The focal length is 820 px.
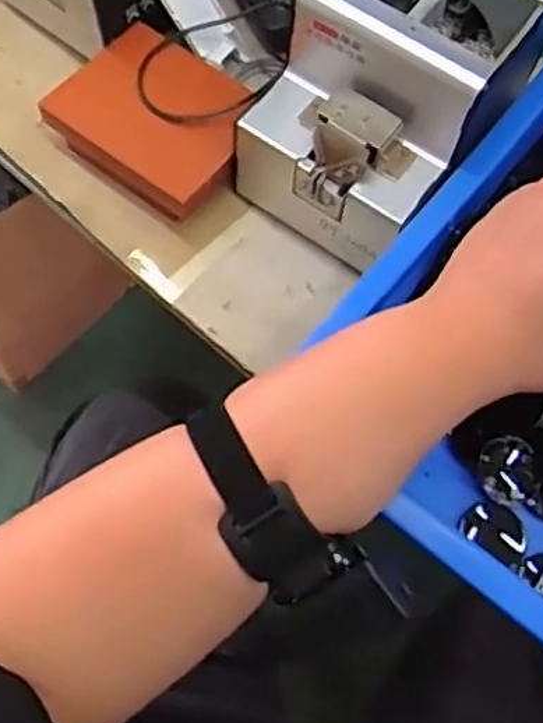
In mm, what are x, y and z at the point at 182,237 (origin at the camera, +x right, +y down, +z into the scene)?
(-62, -86, 560)

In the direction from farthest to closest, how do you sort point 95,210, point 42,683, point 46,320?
1. point 46,320
2. point 95,210
3. point 42,683

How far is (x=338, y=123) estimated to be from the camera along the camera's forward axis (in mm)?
475

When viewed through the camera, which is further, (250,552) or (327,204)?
(327,204)

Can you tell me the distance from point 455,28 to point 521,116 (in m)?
0.077

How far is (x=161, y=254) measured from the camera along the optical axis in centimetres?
55.6

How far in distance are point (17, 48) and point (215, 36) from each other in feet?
0.517

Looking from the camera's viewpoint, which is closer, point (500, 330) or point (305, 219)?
point (500, 330)

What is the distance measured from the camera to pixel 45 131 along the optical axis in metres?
0.581

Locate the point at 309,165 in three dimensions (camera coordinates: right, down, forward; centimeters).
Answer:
(2.3, -12.1, 49.7)

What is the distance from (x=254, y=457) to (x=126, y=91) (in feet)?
1.016

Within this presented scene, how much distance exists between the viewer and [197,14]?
22.83 inches

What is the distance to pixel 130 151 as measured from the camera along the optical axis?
540 mm

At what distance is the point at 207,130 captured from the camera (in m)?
0.543

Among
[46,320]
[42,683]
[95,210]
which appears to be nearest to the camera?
[42,683]

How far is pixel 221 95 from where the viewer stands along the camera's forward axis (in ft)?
1.812

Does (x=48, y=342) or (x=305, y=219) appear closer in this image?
(x=305, y=219)

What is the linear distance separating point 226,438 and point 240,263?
0.653 ft

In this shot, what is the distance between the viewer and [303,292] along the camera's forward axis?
1.784ft

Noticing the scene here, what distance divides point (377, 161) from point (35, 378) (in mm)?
908

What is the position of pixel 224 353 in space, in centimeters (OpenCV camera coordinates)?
(-3.0, -0.6, 52.1)

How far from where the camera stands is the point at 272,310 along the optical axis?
53.6 cm

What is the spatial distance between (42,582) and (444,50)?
34.2cm
